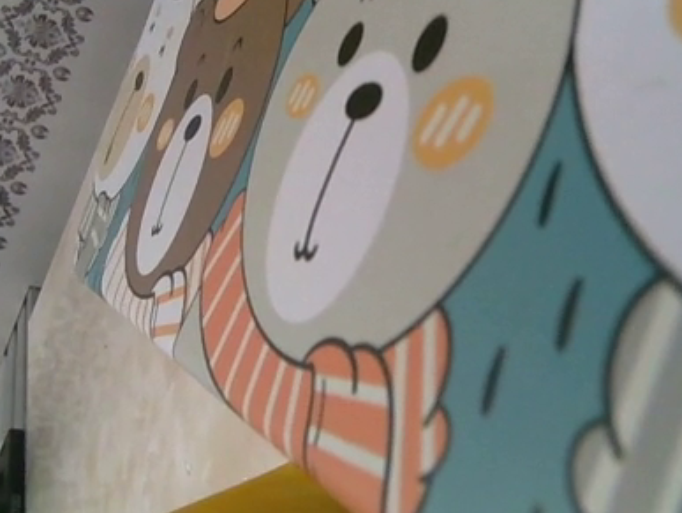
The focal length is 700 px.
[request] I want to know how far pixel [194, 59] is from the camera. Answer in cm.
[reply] 10.9 centimetres
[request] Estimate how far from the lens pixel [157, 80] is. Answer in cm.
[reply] 12.6 centimetres
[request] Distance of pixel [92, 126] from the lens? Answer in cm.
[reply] 68.4 centimetres
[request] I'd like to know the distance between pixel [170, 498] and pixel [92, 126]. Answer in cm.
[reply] 50.4 centimetres
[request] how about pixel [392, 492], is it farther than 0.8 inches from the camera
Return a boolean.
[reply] True
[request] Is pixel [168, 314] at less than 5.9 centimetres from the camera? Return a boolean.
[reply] False
